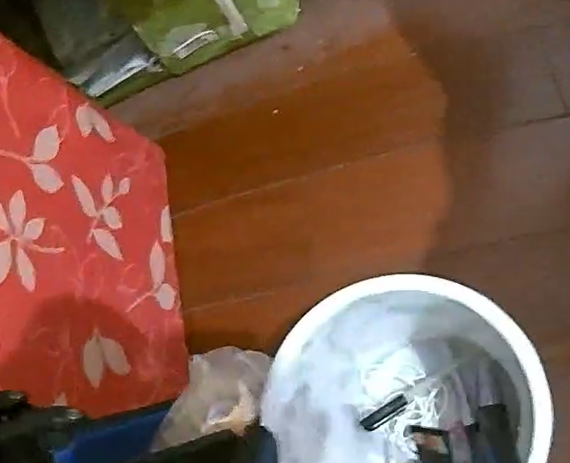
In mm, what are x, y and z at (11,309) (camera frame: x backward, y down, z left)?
(-367, 51, 205)

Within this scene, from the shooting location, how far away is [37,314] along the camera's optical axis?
1.283 feet

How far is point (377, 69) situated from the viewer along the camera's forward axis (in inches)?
23.89

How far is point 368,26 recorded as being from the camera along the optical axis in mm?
632

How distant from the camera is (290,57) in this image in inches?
26.00

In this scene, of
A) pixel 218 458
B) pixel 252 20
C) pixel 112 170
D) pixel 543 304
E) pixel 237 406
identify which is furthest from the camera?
pixel 252 20

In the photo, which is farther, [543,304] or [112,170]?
[112,170]

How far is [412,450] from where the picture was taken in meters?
0.45

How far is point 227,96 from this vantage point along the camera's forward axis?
680 millimetres

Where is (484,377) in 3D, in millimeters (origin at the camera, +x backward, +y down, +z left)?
(-441, 126, -174)

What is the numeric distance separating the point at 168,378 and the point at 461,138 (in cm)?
38.9

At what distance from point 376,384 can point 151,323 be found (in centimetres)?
23.1

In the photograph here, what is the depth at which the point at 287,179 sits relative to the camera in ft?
1.99

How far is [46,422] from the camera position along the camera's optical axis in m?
0.16

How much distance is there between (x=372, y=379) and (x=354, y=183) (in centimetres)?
20.7

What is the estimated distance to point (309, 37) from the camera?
0.66 meters

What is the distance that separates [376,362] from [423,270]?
0.10m

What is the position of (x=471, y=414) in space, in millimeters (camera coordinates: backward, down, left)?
(-441, 160, -163)

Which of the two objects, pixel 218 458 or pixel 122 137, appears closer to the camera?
pixel 218 458

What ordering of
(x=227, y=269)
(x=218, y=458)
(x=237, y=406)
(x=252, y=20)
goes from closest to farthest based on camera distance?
(x=218, y=458), (x=237, y=406), (x=227, y=269), (x=252, y=20)

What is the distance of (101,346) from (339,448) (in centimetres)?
22.2

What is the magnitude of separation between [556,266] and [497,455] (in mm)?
425
